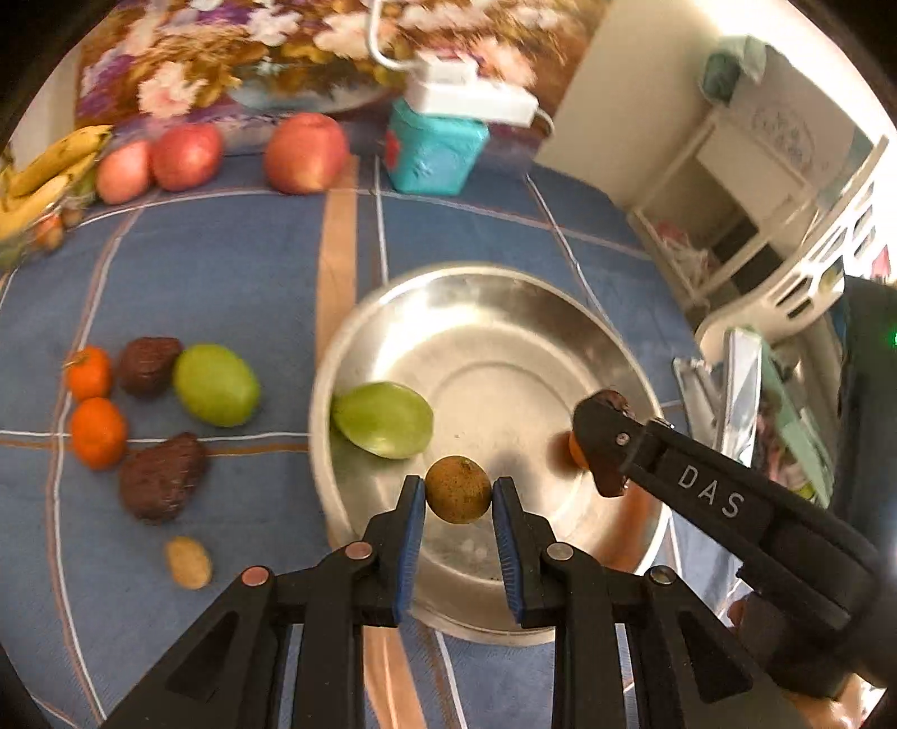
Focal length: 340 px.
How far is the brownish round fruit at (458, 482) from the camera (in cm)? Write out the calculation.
True span ≈ 2.4 cm
Edges: (456, 455), (461, 523)
Apparent span = √((461 - 456)² + (523 - 455)²) = 68 px
Distance from the camera = focal length × true span / apparent span = 340 × 2.4 / 68 = 12.0 cm
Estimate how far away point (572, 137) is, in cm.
37.8
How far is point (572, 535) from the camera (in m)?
0.196
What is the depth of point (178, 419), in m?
0.146
